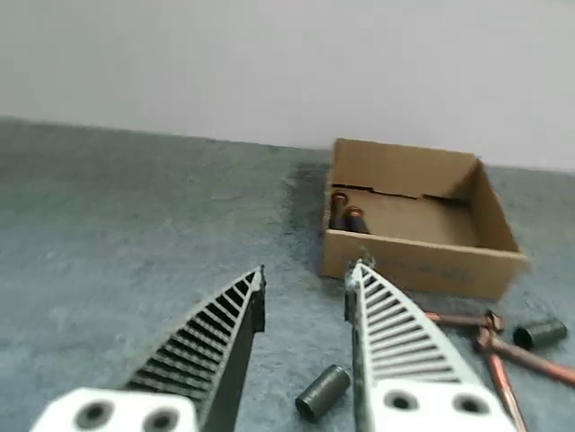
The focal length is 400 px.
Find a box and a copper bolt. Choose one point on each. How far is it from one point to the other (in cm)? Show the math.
Box: at (434, 227), depth ≈ 40.3 cm
Copper bolt: at (490, 319), depth ≈ 30.4 cm
Difference in the image plane ≈ 6.6 cm
Depth difference = 40.3 - 30.4 = 9.9 cm
Total distance = √(difference in the image plane² + depth difference²) = √(6.6² + 9.9²) = 11.9 cm
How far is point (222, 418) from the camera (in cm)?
8.7
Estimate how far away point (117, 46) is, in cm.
44.6
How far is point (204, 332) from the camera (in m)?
0.102
